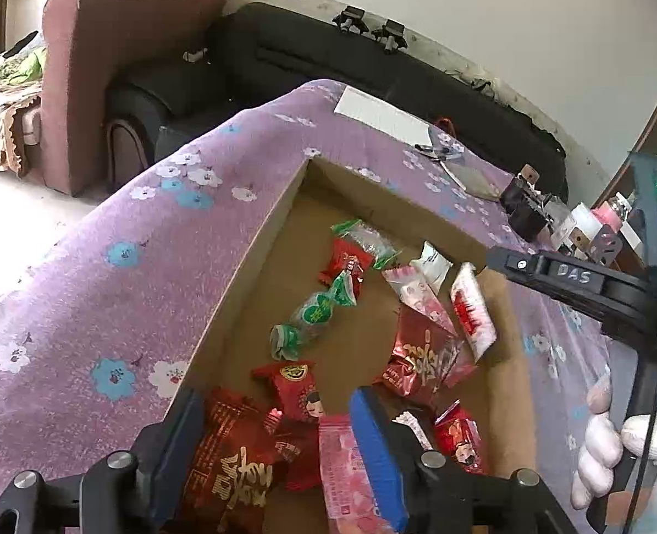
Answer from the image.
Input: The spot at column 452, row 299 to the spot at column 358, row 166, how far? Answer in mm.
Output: 196 mm.
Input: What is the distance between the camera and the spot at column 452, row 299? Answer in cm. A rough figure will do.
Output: 27 cm.
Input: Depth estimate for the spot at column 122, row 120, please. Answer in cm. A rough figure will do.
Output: 102 cm.
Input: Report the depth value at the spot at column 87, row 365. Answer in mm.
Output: 128 mm.
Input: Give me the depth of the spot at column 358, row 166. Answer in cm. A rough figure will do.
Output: 39 cm.
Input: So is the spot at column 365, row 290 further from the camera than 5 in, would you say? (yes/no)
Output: Yes.
